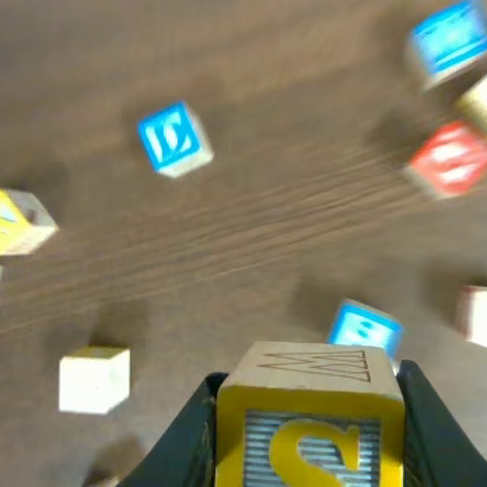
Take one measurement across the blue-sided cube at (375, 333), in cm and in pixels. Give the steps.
Actual span ≈ 3.8 cm
Endpoints: (336, 320), (400, 341)
Span in pixels = sqrt((400 - 336)^2 + (341 - 320)^2) = 67 px
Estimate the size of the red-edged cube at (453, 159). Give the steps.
Actual span ≈ 4.0 cm
Endpoints: (428, 188), (476, 134)
Span in pixels = sqrt((476 - 428)^2 + (188 - 134)^2) = 72 px
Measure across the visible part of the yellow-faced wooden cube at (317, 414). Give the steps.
Actual span ≈ 3.2 cm
Endpoints: (217, 414), (403, 414)
Span in pixels = 403 - 217 = 186 px
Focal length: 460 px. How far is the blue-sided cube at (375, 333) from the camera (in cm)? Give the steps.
Distance from the camera = focal length * actual span / span in pixels = 460 * 3.8 / 67 = 26.1 cm
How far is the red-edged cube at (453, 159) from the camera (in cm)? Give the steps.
Distance from the camera = focal length * actual span / span in pixels = 460 * 4.0 / 72 = 25.6 cm
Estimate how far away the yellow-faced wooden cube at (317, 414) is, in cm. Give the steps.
Distance from the camera = focal length * actual span / span in pixels = 460 * 3.2 / 186 = 7.9 cm
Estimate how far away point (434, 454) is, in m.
0.07
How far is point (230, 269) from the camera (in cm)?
29.6
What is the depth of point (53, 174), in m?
0.31
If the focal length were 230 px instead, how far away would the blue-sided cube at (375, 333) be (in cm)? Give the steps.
Distance from the camera = focal length * actual span / span in pixels = 230 * 3.8 / 67 = 13.0 cm
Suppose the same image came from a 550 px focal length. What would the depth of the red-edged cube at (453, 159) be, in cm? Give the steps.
Distance from the camera = focal length * actual span / span in pixels = 550 * 4.0 / 72 = 30.6 cm
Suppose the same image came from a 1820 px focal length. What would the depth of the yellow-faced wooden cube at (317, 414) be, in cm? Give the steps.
Distance from the camera = focal length * actual span / span in pixels = 1820 * 3.2 / 186 = 31.3 cm
